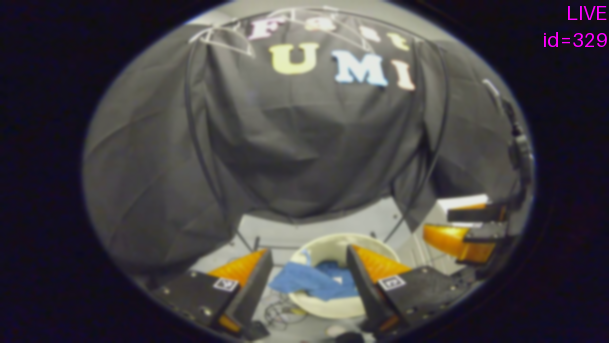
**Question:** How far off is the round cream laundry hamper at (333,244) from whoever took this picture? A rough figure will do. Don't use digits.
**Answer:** Sixty-six centimetres.

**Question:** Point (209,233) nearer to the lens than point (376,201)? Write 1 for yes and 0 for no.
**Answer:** 1

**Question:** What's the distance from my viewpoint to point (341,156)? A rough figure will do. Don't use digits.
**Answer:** Ninety-five centimetres.

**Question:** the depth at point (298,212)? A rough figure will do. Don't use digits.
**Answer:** One hundred seventeen centimetres.

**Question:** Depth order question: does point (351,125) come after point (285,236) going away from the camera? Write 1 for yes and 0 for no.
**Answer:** 0

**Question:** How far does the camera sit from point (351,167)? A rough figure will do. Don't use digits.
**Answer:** One hundred centimetres.

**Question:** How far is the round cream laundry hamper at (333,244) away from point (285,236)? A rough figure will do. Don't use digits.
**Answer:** Fifty-three centimetres.

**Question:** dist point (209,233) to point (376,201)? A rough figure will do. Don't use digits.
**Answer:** One hundred forty-five centimetres.

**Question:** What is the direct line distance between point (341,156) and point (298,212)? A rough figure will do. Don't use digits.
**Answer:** Sixty centimetres.

